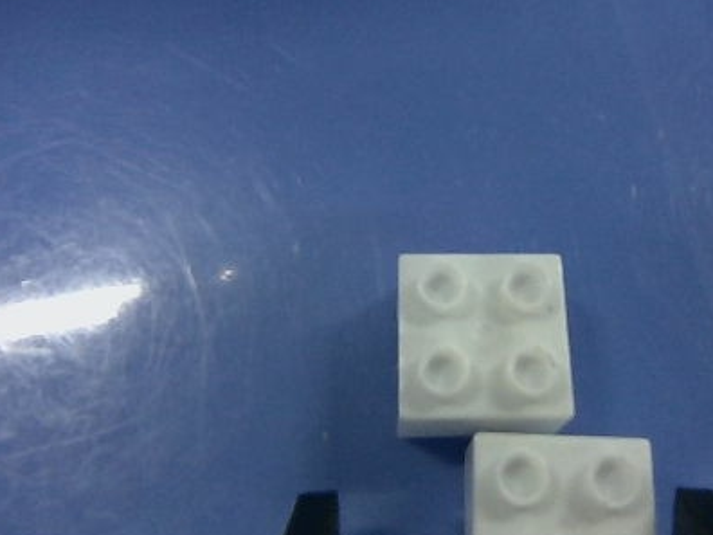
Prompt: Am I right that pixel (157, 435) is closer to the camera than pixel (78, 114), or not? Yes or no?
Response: Yes

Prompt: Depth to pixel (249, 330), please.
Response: 18.0 centimeters

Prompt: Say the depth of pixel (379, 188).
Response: 19.1 centimeters

